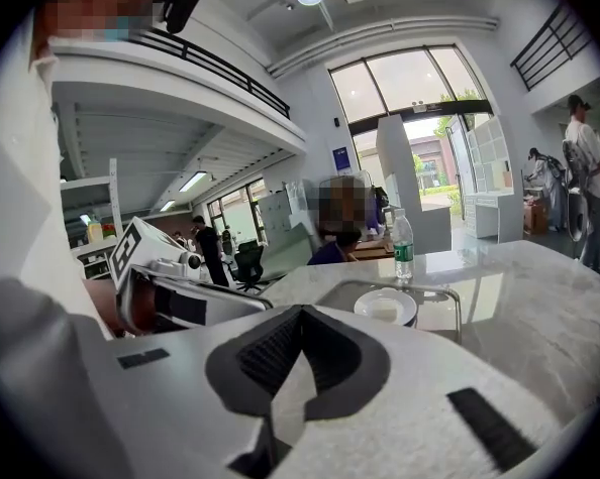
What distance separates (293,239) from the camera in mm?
3318

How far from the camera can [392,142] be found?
136.8 cm

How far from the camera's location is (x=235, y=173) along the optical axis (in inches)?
167.38

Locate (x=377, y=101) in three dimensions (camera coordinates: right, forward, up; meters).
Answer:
(1.726, 2.381, 3.061)

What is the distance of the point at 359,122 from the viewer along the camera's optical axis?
2.711 m

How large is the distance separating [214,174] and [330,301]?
185.42 inches

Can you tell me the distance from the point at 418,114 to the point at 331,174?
7.980ft

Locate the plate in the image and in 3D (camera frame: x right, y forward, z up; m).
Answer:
(386,305), at (0.208, 0.327, -0.163)

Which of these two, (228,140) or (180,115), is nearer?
(180,115)

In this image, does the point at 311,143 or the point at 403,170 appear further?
the point at 311,143

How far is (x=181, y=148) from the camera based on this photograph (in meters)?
2.025

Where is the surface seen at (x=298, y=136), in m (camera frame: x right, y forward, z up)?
(-0.042, 2.930, 2.268)

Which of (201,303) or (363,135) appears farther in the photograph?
(363,135)

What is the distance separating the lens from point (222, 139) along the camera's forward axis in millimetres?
2268

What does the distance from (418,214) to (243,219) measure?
4.779 m

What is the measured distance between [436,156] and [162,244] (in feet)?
15.223

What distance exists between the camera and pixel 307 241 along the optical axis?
310.0 centimetres

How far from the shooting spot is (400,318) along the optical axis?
0.994 ft
